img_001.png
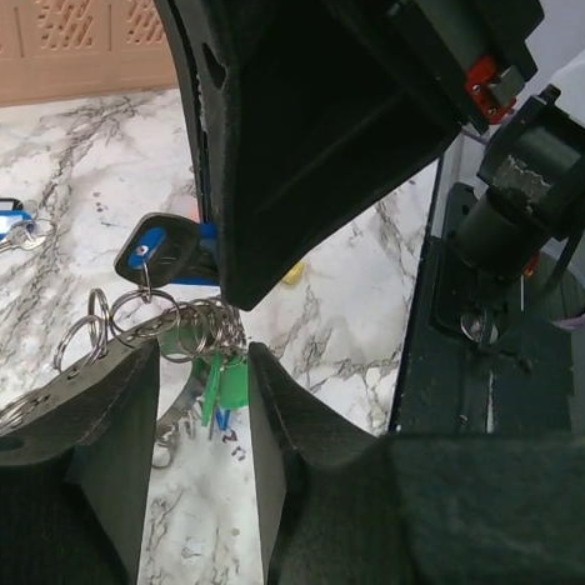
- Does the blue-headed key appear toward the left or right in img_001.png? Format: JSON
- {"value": "left"}
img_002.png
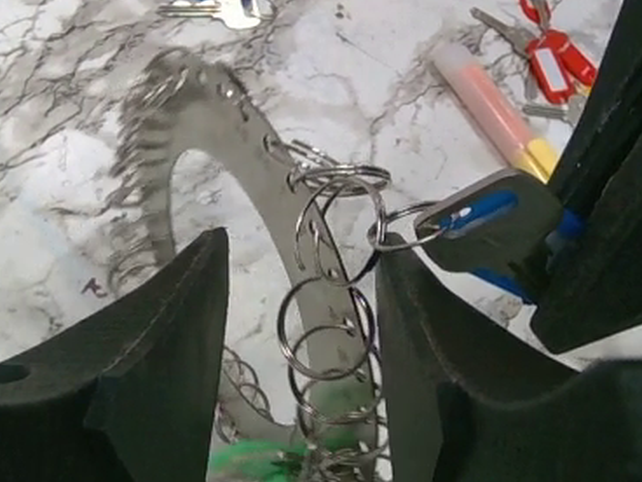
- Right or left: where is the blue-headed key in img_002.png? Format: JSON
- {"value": "right"}
